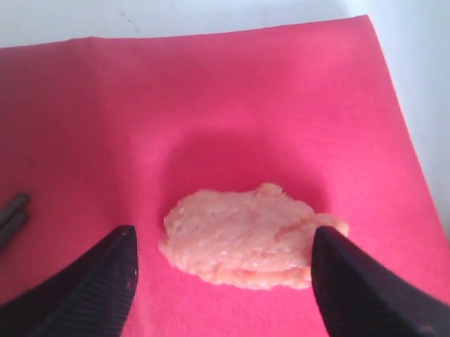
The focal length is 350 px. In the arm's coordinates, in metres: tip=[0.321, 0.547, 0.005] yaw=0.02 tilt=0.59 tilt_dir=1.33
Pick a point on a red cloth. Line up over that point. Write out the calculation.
Red cloth: at (117, 126)
Spot straight below the gripper: (222, 246)
Gap right in the picture ~ -0.040 m
Gap up in the picture ~ 0.047 m
Picture right, in the arm's axes = (cos(yaw), sin(yaw)) = (cos(0.02), sin(0.02)) = (1.000, 0.020)
Picture up, in the arm's axes = (-sin(yaw), cos(yaw)) = (-0.020, 1.000)
Move = gap right * picture right + gap up * picture up = -0.040 * (1.000, 0.020) + 0.047 * (-0.020, 1.000) = (-0.041, 0.046) m
Goal = tip + move = (0.321, 0.547) + (-0.041, 0.046) = (0.280, 0.593) m
Distance to move = sqrt((-0.041)**2 + 0.046**2) = 0.062 m
Lined up to begin with (within 0.02 m)? 0.062 >= 0.02, so no
